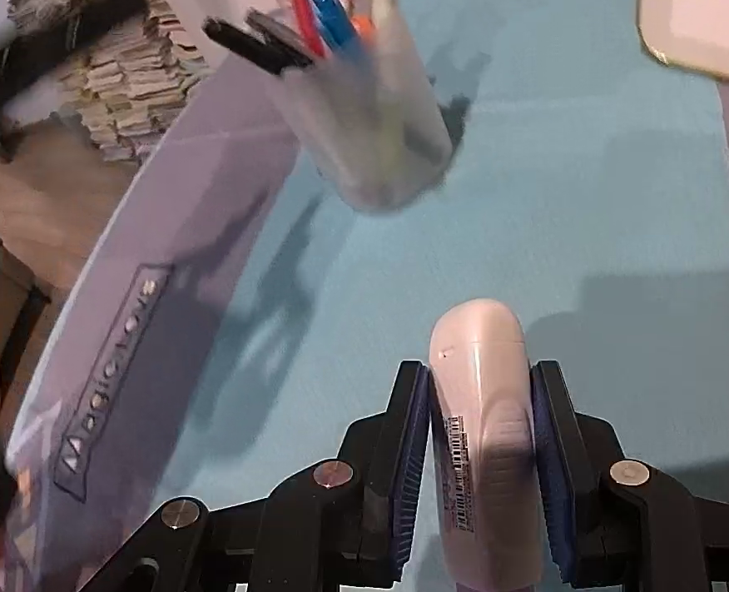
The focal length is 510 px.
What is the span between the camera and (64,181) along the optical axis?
1860 millimetres

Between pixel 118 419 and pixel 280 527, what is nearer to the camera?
pixel 280 527

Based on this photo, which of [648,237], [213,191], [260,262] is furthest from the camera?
[213,191]

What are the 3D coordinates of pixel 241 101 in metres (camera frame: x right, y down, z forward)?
(-0.106, -0.154, 0.392)

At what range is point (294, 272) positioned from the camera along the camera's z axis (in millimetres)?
271

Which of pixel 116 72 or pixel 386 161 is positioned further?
pixel 116 72

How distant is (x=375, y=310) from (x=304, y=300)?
0.137 ft

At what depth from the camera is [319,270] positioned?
0.264 meters

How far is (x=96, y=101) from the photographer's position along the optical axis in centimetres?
134.3

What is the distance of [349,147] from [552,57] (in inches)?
5.98

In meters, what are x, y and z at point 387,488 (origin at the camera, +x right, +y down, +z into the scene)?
(0.003, 0.031, 0.080)

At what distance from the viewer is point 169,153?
15.65 inches

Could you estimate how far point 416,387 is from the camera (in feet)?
0.364

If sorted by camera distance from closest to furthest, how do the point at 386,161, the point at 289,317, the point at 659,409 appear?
the point at 659,409 → the point at 386,161 → the point at 289,317

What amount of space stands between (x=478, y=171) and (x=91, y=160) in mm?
1999

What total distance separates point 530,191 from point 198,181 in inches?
9.41

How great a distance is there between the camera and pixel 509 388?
0.106 meters

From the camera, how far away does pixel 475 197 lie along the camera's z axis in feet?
0.804

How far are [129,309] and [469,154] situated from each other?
238mm

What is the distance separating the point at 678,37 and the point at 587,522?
0.269 meters

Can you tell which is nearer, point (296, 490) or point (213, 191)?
point (296, 490)

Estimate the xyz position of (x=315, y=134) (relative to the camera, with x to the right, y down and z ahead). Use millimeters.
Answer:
(-24, -72, 226)

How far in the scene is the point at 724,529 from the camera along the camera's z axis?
61 mm
